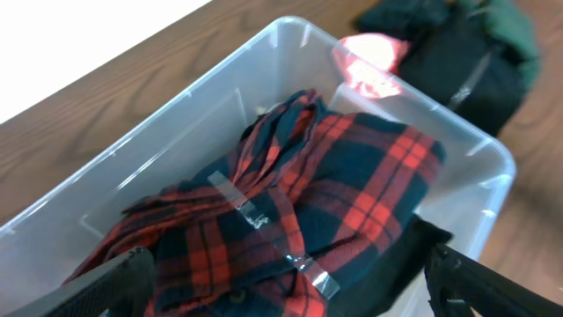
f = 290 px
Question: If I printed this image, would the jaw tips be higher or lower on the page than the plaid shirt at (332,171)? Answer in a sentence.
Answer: In the image, the jaw tips appear lower than the plaid shirt at (332,171).

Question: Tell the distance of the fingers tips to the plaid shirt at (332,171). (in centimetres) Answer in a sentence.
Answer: The Euclidean distance from the gripper fingertips to the plaid shirt at (332,171) is 15.8 cm.

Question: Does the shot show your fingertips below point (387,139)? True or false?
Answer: True.

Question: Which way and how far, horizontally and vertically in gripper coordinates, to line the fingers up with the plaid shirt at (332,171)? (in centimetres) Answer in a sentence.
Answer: The sideways and vertical offset from the gripper's axis to the plaid shirt at (332,171) is 4.3 cm to the right and 4.5 cm down.

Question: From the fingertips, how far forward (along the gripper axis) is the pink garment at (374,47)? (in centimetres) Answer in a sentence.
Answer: The fingertips would draw level with the pink garment at (374,47) after a forward move of 42.0 cm.

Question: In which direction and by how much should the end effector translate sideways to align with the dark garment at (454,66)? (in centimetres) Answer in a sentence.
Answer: The sideways correction needed to align the end effector with the dark garment at (454,66) is 23.2 cm to the right.

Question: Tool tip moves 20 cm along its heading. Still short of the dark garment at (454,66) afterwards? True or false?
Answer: true

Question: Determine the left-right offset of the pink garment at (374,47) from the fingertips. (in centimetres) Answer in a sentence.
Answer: The lateral shift required before the jaws line up with the pink garment at (374,47) is 14.6 cm to the right.

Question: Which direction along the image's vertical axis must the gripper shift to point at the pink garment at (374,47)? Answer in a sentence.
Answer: In image space, the end effector points at the pink garment at (374,47) after moving up.

